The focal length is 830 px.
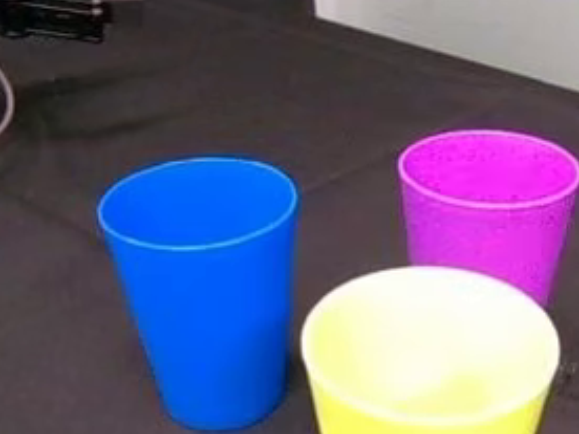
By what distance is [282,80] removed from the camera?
0.615m

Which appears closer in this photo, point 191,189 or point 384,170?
point 191,189

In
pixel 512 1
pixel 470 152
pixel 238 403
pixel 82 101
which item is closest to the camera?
pixel 238 403

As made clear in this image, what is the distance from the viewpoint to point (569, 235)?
39.9cm

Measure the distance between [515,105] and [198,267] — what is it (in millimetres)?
366

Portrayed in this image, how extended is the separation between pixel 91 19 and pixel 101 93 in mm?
145

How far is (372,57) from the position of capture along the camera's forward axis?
2.154ft

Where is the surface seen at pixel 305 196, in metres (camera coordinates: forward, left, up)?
(0.452, -0.009, 0.011)

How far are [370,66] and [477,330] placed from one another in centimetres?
43.6

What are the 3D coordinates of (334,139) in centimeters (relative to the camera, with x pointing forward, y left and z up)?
(51.7, -2.9, 4.8)

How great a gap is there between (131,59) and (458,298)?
49.6 centimetres

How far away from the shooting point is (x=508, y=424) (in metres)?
0.176

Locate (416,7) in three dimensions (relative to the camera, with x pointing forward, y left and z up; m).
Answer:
(1.025, -0.158, 0.257)

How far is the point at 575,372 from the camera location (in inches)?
12.11

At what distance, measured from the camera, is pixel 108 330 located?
352mm

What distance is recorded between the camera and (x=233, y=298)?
258 millimetres

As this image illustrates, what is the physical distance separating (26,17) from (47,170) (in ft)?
0.280

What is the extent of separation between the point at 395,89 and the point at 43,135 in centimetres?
23.8

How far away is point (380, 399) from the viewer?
23.5 centimetres

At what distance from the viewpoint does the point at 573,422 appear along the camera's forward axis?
28.3cm

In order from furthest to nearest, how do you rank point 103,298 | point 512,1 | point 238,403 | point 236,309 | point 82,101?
point 512,1 → point 82,101 → point 103,298 → point 238,403 → point 236,309

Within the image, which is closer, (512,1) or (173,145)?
(173,145)
